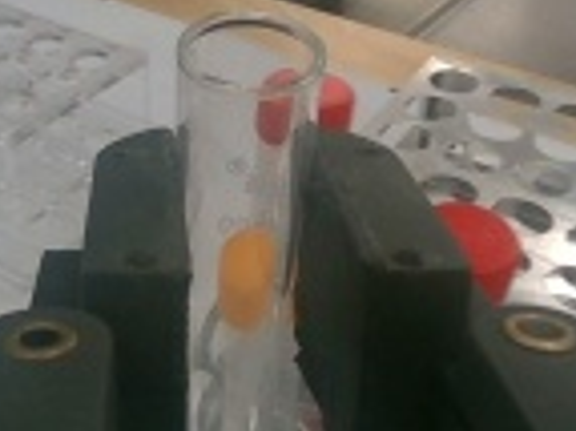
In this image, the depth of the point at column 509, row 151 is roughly three hundred ten millimetres.
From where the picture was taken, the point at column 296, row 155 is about eighty-eight millimetres away.
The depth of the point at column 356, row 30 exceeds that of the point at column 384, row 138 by two hundred seventy-five millimetres.
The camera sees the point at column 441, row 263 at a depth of seventy-eight millimetres.
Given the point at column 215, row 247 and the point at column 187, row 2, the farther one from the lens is the point at column 187, row 2.
